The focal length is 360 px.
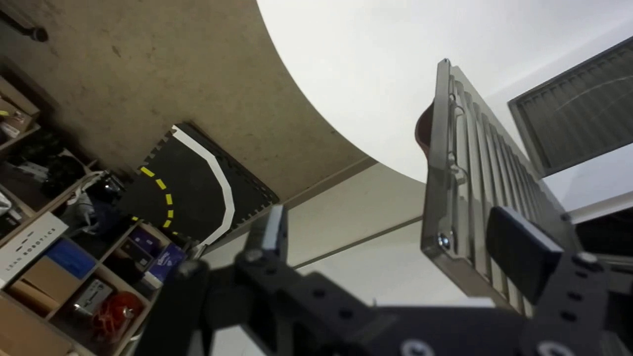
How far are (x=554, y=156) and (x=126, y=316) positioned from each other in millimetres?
2360

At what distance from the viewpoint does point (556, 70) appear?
540 millimetres

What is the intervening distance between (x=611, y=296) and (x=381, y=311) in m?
0.080

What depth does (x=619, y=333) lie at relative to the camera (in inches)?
4.52

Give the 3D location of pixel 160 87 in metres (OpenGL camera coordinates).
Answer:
(-0.769, 0.445, -1.789)

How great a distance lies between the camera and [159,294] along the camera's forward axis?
0.098 metres

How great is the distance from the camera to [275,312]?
0.099m

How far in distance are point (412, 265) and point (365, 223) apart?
329 mm

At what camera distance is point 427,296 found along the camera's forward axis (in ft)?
2.749

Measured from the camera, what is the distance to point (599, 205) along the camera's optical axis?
32.2cm

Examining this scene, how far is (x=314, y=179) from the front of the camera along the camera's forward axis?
71.53 inches

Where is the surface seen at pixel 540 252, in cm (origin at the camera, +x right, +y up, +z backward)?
(7.7, -2.6, -12.5)

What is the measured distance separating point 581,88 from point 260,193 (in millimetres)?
1645

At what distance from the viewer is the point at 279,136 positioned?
1724 mm

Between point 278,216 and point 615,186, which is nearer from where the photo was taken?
point 278,216

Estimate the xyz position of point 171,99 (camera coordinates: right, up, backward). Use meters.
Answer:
(-0.720, 0.392, -1.806)

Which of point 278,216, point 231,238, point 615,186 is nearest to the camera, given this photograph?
point 278,216

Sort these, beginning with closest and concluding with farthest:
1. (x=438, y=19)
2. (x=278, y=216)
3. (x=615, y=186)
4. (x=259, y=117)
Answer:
(x=278, y=216) < (x=615, y=186) < (x=438, y=19) < (x=259, y=117)

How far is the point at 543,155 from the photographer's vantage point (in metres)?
0.438

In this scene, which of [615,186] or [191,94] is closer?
[615,186]

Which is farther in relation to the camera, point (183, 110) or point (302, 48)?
point (183, 110)

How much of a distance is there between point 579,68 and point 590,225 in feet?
0.877

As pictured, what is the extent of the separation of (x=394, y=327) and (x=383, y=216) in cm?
115.1
